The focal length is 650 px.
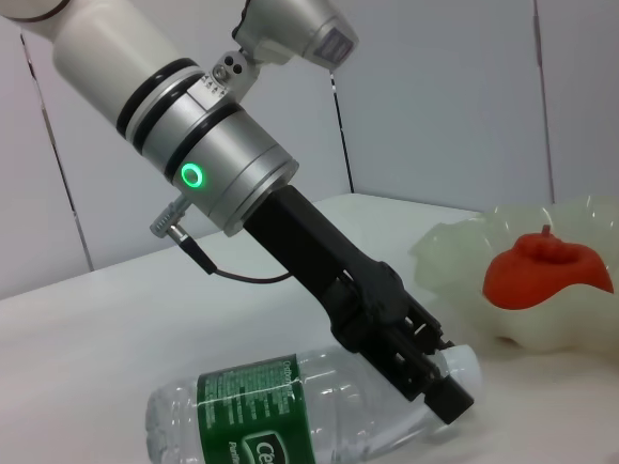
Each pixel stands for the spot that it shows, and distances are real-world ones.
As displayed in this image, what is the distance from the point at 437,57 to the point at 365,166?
25.0 centimetres

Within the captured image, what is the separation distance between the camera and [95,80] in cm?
34.3

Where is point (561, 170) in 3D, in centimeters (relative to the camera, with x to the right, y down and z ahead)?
(25.2, -6.2, 64.4)

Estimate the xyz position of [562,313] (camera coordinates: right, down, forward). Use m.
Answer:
(0.150, 0.048, 0.380)

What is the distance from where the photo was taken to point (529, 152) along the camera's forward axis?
67.5 centimetres

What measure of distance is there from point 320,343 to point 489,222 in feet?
0.589

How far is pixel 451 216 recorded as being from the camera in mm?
785

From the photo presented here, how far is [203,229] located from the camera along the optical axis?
932mm

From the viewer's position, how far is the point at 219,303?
25.27 inches

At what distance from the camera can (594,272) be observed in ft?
1.389

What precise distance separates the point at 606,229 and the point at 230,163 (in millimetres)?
346

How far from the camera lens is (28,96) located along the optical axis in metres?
0.794

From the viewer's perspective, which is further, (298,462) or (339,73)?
(339,73)

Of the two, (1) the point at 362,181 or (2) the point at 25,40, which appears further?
(1) the point at 362,181

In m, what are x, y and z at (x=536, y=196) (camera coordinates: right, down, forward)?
(0.241, -0.038, 0.685)

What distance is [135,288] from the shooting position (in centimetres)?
74.7

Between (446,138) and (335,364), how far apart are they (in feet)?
1.622

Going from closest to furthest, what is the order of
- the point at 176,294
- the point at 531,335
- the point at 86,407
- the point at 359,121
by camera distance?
the point at 531,335 → the point at 86,407 → the point at 176,294 → the point at 359,121

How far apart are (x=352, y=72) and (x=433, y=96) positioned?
0.177 m

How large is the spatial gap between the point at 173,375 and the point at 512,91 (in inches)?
17.24

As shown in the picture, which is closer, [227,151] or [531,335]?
[227,151]

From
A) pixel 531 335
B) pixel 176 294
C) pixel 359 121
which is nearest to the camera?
pixel 531 335

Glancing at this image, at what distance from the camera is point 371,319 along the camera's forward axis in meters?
0.314
